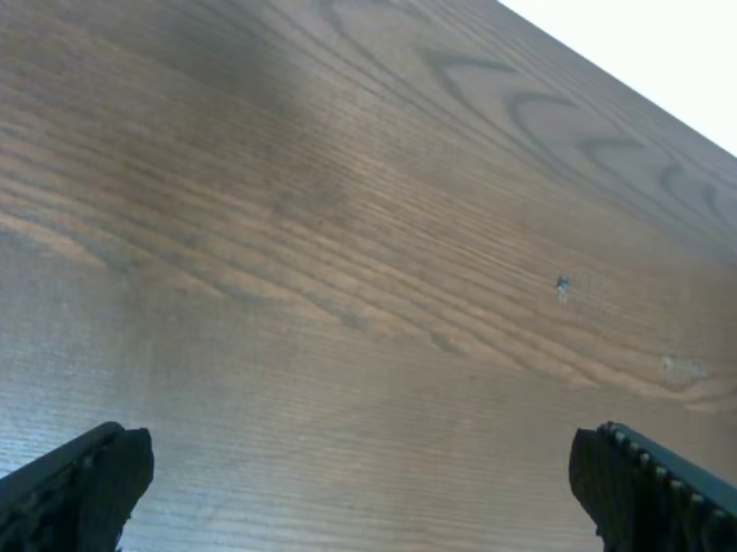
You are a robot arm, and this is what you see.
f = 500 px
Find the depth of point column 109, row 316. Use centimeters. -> 29.8 cm
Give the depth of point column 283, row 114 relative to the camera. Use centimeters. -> 36.8 cm
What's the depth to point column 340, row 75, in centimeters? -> 39.5 cm
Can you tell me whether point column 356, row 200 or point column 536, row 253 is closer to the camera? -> point column 356, row 200
